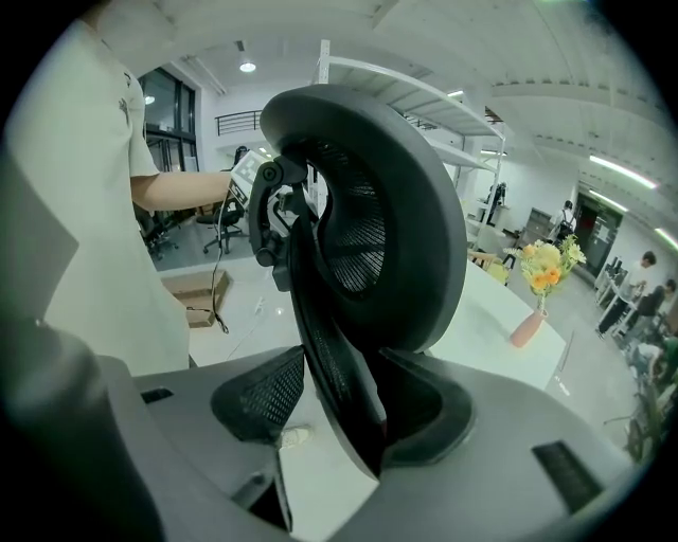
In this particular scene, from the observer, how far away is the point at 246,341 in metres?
1.141

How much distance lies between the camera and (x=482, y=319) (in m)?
0.423

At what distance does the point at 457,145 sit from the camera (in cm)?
155.6

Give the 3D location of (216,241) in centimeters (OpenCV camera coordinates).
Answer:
(-167.9, -39.5, 186.7)

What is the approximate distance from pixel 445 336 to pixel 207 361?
5.054 feet

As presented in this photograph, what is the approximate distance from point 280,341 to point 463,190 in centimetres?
279.0

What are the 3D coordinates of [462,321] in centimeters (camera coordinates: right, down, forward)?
(38.7, 16.0, 42.1)

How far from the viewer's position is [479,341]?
0.356 meters

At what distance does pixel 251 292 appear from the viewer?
1.592m

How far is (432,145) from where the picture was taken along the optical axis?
3.063 feet

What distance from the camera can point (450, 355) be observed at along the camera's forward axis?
13.07 inches

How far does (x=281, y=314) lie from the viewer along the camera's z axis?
54.35 inches

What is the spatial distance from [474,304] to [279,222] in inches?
26.89

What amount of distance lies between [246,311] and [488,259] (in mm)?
2271

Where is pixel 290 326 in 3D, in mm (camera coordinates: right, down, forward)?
(-412, 475, 1289)

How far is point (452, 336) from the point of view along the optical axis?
1.247 feet

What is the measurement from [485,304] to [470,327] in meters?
0.177
